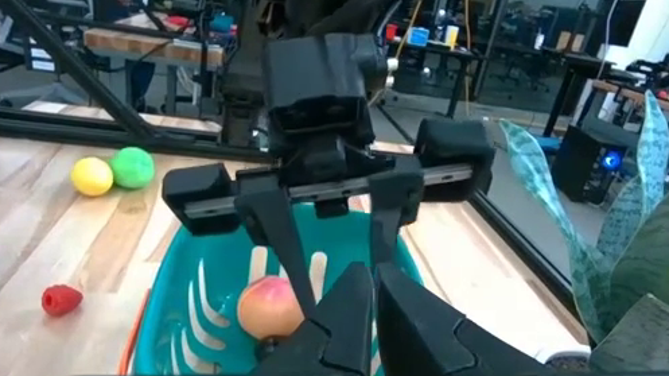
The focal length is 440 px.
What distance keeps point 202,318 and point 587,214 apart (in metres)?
2.99

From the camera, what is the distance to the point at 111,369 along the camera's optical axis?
37.7 cm

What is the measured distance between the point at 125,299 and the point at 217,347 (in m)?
0.13

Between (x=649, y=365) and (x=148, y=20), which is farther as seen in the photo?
(x=148, y=20)

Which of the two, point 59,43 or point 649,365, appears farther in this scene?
point 59,43

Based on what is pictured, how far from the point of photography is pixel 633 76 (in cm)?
348.8

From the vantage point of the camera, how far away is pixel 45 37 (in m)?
0.71

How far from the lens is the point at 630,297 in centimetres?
25.9

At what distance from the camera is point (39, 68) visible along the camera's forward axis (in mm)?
1909

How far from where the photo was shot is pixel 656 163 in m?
0.28

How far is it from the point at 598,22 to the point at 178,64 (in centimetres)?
366.8

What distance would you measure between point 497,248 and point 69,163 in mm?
693

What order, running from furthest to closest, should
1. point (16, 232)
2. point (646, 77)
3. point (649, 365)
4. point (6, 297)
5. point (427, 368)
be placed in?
1. point (646, 77)
2. point (16, 232)
3. point (6, 297)
4. point (649, 365)
5. point (427, 368)

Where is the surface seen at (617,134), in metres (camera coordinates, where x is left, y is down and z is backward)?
(-1.995, -0.379, -3.083)

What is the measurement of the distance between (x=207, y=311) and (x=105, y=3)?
79.13 inches

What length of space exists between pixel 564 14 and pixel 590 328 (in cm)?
446.3

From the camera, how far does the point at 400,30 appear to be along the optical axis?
3.49m

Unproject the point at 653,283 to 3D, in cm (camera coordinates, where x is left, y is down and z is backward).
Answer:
(-18.1, 5.4, -24.3)

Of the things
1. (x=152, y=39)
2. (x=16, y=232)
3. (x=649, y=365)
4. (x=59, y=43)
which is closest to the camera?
(x=649, y=365)

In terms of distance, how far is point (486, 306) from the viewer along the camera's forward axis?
553mm

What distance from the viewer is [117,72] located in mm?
1695

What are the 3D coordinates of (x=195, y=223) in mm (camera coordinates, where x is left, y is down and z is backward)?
(81, 21, -258)

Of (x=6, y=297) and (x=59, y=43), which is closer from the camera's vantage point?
(x=6, y=297)
